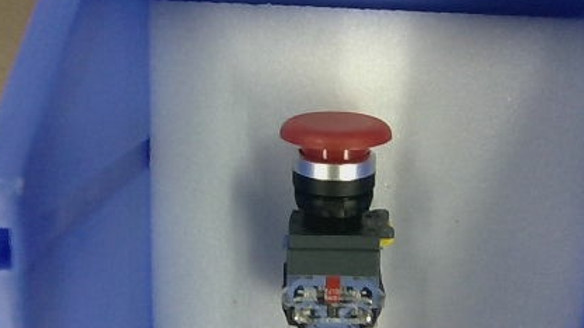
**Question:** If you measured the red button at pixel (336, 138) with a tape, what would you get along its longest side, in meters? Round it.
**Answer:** I'd guess 0.04 meters.

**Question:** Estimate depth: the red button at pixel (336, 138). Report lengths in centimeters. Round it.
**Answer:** The camera is 22 centimeters from the red button at pixel (336, 138).

